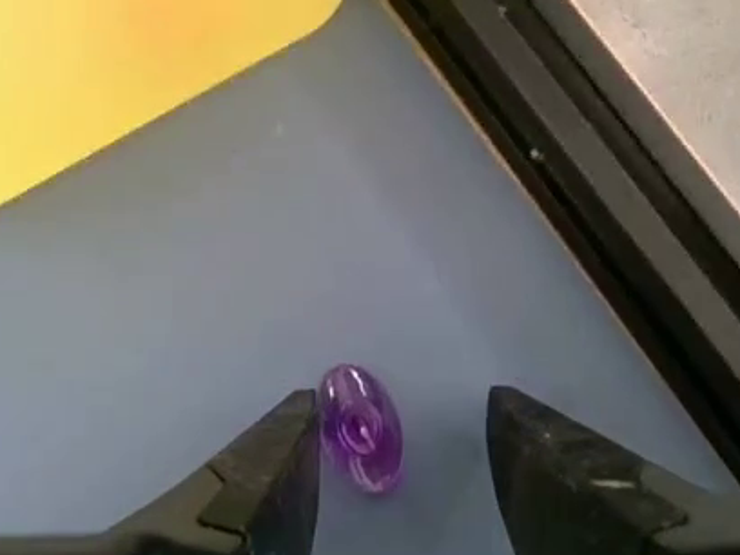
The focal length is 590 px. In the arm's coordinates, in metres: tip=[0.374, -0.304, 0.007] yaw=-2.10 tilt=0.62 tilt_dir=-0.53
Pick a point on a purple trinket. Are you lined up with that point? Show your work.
Purple trinket: pixel (363, 430)
Spot straight below the gripper: (398, 427)
Offset right in the picture ~ -0.007 m
Offset up in the picture ~ 0.000 m
Picture right, in the arm's axes = (cos(yaw), sin(yaw)) = (cos(-2.10), sin(-2.10)) = (-0.505, -0.863)
Picture up, in the arm's axes = (-sin(yaw), cos(yaw)) = (0.863, -0.505)
Move = offset right * picture right + offset up * picture up = -0.007 * (-0.505, -0.863) + 0.000 * (0.863, -0.505) = (0.004, 0.006) m
Target = tip + move = (0.374, -0.304) + (0.004, 0.006) = (0.378, -0.298) m
Length of the move = sqrt(0.004**2 + 0.006**2) = 0.007 m
Lined up (within 0.02 m)? 0.007 < 0.02, so yes
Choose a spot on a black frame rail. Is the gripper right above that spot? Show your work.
Black frame rail: pixel (619, 272)
Spot straight below the gripper: (398, 427)
Offset right in the picture ~ 0.044 m
Offset up in the picture ~ 0.030 m
Picture right, in the arm's axes = (cos(yaw), sin(yaw)) = (cos(-2.10), sin(-2.10)) = (-0.505, -0.863)
Picture up, in the arm's axes = (-sin(yaw), cos(yaw)) = (0.863, -0.505)
Move = offset right * picture right + offset up * picture up = 0.044 * (-0.505, -0.863) + 0.030 * (0.863, -0.505) = (0.004, -0.053) m
Target = tip + move = (0.374, -0.304) + (0.004, -0.053) = (0.378, -0.357) m
Length of the move = sqrt(0.004**2 + (-0.053)**2) = 0.053 m
Lined up (within 0.02 m)? 0.053 >= 0.02, so no
